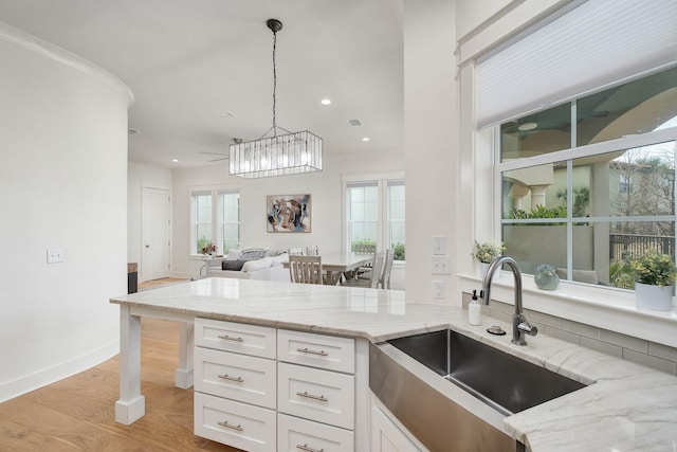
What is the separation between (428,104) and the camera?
185cm

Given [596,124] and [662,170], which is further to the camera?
[596,124]

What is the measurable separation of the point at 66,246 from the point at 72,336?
836 mm

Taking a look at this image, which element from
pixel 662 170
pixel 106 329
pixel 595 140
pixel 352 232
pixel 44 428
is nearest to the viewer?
pixel 662 170

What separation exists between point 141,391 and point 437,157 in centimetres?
292

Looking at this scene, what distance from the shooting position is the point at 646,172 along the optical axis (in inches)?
44.4

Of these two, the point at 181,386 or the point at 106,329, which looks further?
the point at 106,329

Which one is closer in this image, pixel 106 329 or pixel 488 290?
pixel 488 290

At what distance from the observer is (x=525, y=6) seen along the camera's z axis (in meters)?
1.38

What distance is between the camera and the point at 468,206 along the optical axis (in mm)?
1702

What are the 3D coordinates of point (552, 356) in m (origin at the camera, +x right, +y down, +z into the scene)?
(0.74, 0.45, 1.07)

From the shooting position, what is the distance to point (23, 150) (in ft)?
8.27

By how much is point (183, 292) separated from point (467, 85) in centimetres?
225

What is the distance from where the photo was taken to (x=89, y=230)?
305 cm

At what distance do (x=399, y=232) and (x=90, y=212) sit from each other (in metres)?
4.90

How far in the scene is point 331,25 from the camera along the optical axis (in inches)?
95.7

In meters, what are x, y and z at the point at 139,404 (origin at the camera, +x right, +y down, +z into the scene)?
(-1.39, 1.25, 2.15)

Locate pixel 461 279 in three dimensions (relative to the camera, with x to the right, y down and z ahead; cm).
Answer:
(70, 31, 175)

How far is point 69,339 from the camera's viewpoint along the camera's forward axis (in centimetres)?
284

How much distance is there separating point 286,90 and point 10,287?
121 inches

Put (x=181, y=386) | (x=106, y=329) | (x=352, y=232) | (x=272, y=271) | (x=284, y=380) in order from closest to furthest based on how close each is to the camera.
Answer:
(x=284, y=380) < (x=181, y=386) < (x=106, y=329) < (x=272, y=271) < (x=352, y=232)

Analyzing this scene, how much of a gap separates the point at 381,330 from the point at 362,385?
268 mm

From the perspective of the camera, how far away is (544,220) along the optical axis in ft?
4.87
